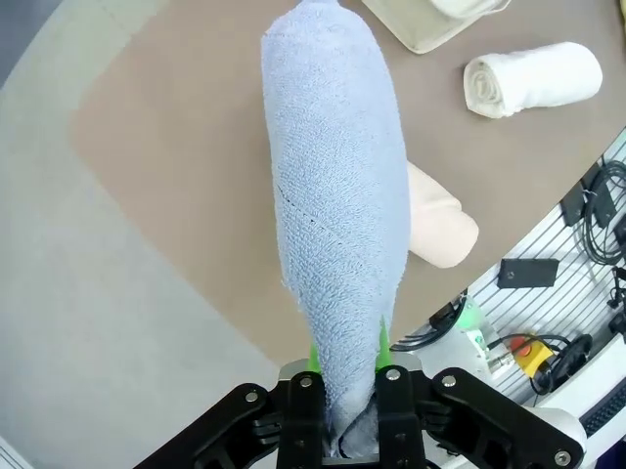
The surface at (378, 387) and the blue cone seen at (337, 195) sit about 0.07 m from each other.
In this image, the surface at (49, 251) is behind the blue cone seen at (337, 195) by roughly 1.24 m.
The picture puts the surface at (57, 203) at a depth of 1.32 m.
Of the surface at (83, 383) and the surface at (36, 243), the camera is closer to the surface at (36, 243).
The depth of the surface at (24, 136) is 1.23 m.
The surface at (151, 254) is at a depth of 1.38 m.
